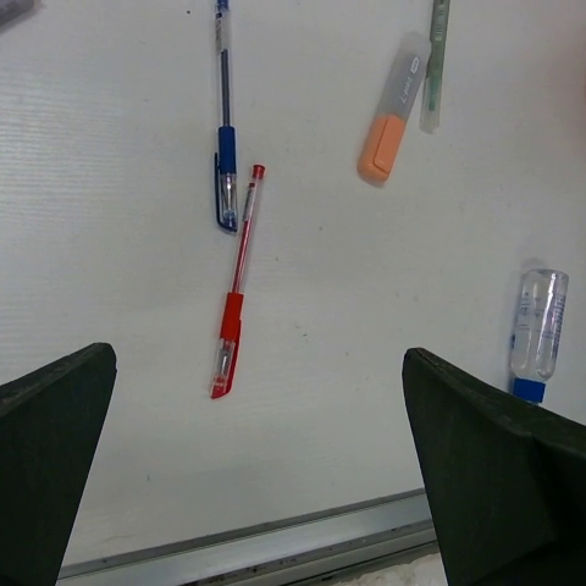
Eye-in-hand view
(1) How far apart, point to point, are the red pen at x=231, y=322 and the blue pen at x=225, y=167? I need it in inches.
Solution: Around 3.8 in.
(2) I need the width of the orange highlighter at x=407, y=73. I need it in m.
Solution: 0.022 m
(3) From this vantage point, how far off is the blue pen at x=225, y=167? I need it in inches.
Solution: About 11.6 in.
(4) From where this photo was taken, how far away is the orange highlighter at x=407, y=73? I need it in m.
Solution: I'd estimate 0.350 m.
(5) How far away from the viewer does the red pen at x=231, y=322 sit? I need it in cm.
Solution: 29.5 cm or so.
